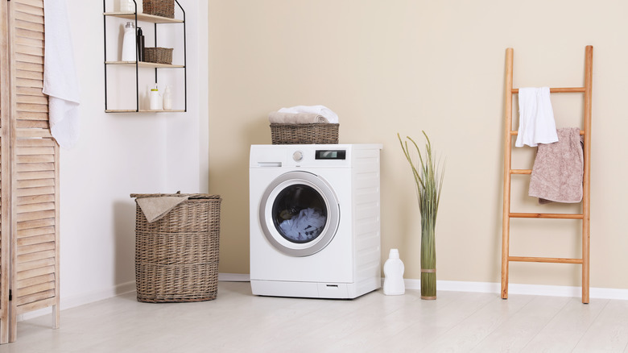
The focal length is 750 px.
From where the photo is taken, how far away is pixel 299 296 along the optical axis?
3.93m

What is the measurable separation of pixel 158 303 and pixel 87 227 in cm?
54

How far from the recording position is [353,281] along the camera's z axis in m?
3.82

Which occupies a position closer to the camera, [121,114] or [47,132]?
[47,132]

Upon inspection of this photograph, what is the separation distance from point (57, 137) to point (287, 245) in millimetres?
1305

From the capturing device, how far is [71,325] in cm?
329

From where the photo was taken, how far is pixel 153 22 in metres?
4.39

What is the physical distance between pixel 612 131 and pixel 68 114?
2646mm

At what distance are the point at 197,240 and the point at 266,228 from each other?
0.36 meters

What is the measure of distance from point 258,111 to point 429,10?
45.9 inches

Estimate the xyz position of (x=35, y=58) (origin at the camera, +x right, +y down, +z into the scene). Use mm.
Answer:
(-1136, -482, 3053)

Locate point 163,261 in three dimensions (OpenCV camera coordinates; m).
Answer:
(-0.77, 0.43, 3.82)

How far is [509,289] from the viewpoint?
13.2 feet

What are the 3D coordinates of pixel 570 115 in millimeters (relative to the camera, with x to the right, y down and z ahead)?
(1335, -316, 3893)

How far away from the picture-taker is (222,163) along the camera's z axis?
15.1ft

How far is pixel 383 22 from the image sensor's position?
4234mm

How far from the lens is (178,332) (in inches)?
123

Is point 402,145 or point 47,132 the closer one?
point 47,132

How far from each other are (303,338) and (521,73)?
6.31 ft

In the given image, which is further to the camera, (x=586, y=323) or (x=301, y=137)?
(x=301, y=137)

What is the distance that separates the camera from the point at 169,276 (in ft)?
12.6
